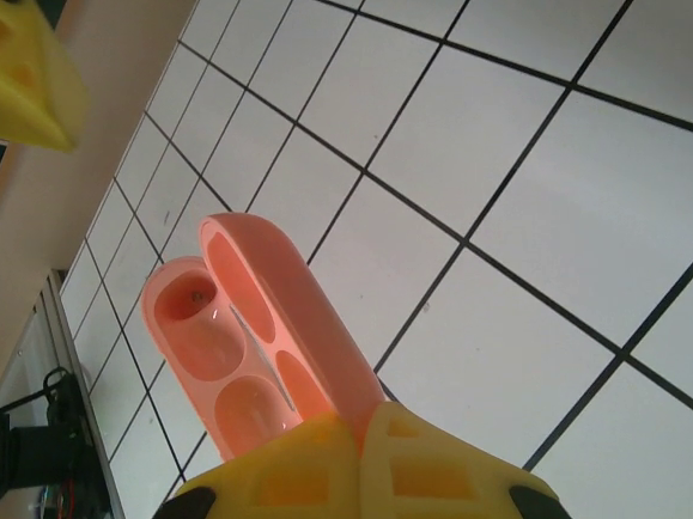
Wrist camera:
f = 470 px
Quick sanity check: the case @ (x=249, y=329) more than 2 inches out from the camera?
Yes

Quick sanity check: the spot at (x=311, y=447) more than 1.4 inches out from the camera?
Yes

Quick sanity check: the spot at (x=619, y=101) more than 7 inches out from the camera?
Yes

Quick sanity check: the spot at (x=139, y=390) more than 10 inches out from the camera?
Yes

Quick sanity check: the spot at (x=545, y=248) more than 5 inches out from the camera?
Yes

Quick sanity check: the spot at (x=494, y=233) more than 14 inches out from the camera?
No

